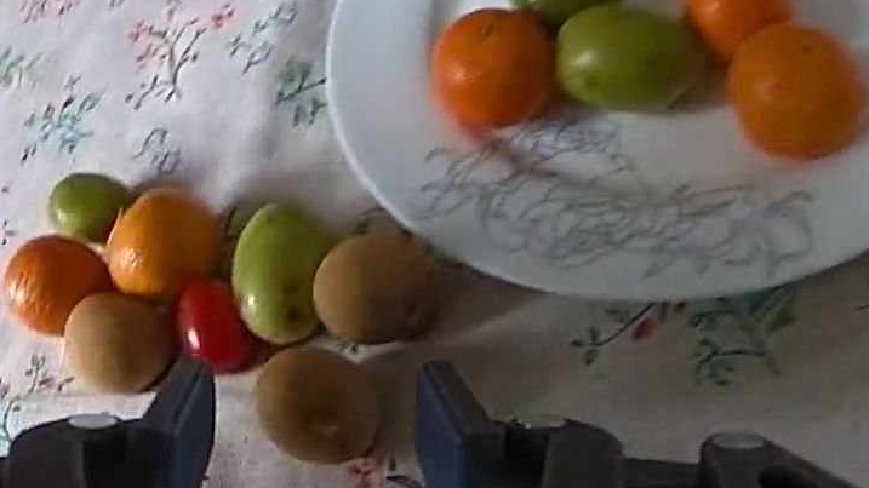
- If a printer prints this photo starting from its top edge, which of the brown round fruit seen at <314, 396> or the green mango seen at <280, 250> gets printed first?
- the green mango
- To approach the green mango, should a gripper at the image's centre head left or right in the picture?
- left
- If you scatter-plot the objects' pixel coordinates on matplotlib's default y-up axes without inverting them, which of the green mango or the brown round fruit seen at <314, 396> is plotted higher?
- the brown round fruit
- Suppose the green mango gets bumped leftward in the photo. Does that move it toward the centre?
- no
